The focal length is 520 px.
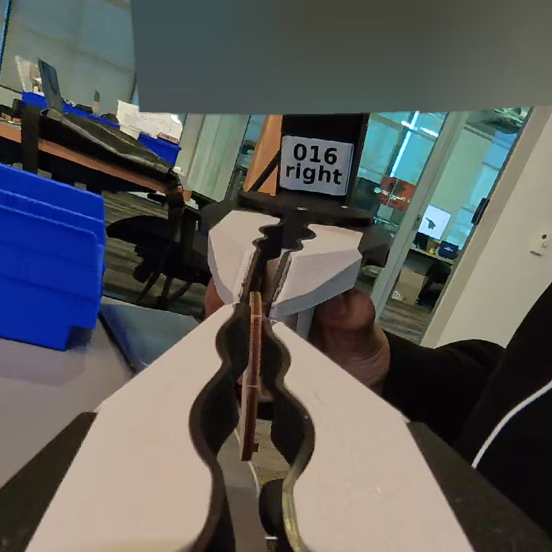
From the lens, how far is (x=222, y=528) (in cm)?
6.8

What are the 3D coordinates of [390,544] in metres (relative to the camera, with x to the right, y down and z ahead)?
(0.016, 0.038, 0.067)

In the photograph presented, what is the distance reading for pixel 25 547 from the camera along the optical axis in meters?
0.064

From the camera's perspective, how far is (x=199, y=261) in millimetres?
2043

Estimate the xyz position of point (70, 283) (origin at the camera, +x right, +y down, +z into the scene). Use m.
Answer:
(-0.157, 0.010, 0.390)

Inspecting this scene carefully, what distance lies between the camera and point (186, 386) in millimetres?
100

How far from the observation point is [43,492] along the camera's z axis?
74 millimetres

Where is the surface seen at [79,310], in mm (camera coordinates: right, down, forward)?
(-155, 31, 399)

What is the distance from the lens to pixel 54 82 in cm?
201.7

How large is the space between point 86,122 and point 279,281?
1590 millimetres

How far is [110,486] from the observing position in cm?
7.5

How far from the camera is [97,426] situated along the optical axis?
0.289 feet

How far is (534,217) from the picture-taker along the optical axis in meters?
2.993
